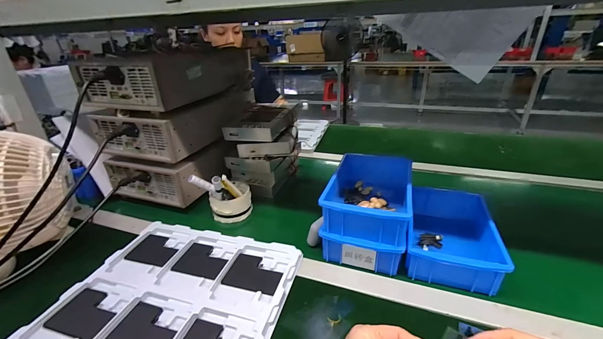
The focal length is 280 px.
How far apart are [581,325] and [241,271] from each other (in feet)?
1.52

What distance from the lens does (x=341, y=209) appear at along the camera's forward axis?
16.50 inches

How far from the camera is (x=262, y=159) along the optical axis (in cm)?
64.0

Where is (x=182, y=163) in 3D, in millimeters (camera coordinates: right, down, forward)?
(-256, -14, 598)

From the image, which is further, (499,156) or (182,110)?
(499,156)

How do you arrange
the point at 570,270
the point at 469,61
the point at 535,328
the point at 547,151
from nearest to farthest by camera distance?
the point at 535,328 → the point at 570,270 → the point at 469,61 → the point at 547,151

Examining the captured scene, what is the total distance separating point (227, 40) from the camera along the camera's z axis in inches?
45.29

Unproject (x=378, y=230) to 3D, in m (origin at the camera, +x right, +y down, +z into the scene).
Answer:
(0.113, 0.091, 0.410)

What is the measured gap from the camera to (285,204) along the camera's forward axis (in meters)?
0.68

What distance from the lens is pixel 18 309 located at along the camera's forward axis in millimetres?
436

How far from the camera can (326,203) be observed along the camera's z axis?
423 mm

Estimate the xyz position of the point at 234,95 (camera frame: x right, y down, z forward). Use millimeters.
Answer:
(-172, -189, 708)

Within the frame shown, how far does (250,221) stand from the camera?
2.047 feet

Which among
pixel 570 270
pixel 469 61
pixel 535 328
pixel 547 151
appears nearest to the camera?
pixel 535 328

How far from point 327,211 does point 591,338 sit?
36.1 centimetres

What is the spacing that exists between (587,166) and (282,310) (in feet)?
3.00

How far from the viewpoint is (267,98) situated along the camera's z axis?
1436 mm

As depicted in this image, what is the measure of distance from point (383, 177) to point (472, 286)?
23.0cm

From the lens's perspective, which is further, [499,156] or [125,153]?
[499,156]

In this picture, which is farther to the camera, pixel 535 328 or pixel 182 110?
pixel 182 110

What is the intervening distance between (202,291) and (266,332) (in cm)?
12.1

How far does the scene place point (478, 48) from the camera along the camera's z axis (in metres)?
0.62

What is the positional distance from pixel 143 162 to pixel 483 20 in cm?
79.7
